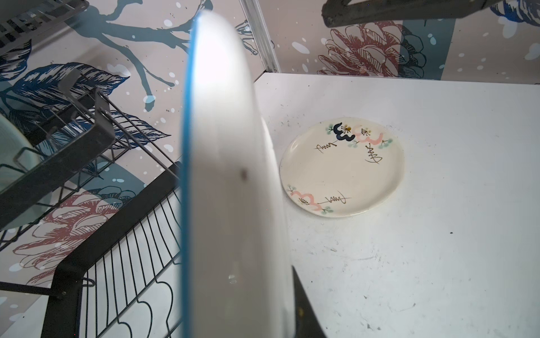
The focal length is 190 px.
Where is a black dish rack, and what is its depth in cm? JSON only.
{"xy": [115, 286], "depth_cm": 33.5}
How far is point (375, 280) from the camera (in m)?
0.227
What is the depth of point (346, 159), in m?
0.335
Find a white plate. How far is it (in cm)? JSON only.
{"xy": [344, 162], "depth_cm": 33.3}
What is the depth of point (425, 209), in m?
0.252
